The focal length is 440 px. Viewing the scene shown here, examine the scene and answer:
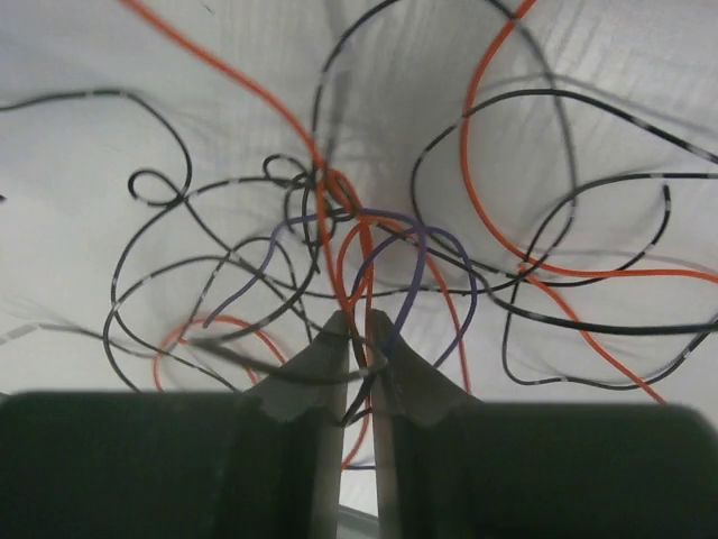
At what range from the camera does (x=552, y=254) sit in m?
0.14

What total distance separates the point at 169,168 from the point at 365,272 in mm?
77

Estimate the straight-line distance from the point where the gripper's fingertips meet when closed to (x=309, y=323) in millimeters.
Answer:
34

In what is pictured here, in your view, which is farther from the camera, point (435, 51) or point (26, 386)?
point (26, 386)

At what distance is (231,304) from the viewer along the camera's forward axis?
0.18 metres

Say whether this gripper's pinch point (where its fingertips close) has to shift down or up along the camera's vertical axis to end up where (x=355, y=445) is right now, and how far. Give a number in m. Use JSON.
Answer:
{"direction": "down", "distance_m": 0.066}

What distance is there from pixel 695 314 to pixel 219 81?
172mm

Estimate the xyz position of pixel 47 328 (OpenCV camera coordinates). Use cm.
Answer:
(-15.1, 2.5, 20.9)

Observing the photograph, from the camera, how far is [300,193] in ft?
0.49

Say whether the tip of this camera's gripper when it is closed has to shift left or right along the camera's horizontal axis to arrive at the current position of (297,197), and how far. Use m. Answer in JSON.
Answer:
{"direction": "left", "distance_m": 0.020}

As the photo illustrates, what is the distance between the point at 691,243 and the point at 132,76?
18.2 centimetres

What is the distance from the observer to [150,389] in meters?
0.22

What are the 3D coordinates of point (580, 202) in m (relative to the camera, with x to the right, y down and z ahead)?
(0.067, -0.022, 0.133)

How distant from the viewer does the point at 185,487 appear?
29 millimetres

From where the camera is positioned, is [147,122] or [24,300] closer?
[147,122]

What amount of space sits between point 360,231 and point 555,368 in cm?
9.2

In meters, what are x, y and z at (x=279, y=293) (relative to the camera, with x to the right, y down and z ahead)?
(-0.032, 0.007, 0.172)

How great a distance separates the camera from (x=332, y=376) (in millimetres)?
91

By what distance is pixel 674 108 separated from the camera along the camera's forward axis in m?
0.12

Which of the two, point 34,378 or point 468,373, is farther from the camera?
point 34,378

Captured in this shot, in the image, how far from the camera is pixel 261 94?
13.4cm

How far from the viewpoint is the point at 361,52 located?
0.12 m

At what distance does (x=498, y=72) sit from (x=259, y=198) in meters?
0.09

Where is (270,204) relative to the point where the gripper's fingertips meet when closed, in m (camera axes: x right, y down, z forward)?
(-0.030, -0.042, 0.003)

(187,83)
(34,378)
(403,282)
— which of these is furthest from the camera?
(34,378)

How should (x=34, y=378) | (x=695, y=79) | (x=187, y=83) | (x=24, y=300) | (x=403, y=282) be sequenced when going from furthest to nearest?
(x=34, y=378) → (x=24, y=300) → (x=403, y=282) → (x=187, y=83) → (x=695, y=79)
